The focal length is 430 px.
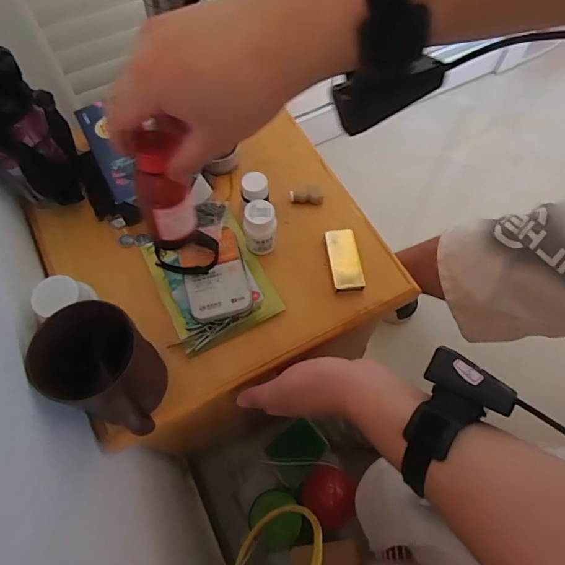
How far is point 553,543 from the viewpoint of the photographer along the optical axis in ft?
0.89

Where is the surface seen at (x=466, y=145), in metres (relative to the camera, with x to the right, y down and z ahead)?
(0.502, -0.372, 1.182)

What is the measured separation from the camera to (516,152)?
1149 mm

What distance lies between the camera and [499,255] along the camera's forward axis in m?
0.61

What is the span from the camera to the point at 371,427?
0.36 meters

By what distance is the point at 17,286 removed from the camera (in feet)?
1.49

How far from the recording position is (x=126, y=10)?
0.73m

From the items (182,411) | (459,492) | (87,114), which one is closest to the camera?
(459,492)

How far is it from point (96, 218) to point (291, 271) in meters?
0.24

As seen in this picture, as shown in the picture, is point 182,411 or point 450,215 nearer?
point 182,411

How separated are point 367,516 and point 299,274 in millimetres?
291

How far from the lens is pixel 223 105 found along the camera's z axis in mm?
253

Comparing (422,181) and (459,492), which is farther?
(422,181)

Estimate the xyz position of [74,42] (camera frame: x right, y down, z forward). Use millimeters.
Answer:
(-350, -404, 730)

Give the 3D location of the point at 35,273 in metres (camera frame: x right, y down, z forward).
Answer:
(-0.265, -0.010, 0.466)

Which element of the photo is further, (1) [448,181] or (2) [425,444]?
(1) [448,181]

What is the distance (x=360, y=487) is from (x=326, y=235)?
0.984ft

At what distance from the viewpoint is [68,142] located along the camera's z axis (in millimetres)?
478

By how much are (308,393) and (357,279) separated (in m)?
0.14

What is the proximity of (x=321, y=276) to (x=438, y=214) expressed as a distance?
2.681 ft

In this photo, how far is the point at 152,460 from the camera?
0.60 meters

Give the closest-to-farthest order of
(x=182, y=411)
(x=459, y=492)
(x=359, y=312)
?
(x=459, y=492)
(x=182, y=411)
(x=359, y=312)

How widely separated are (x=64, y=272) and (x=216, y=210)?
18.5 centimetres
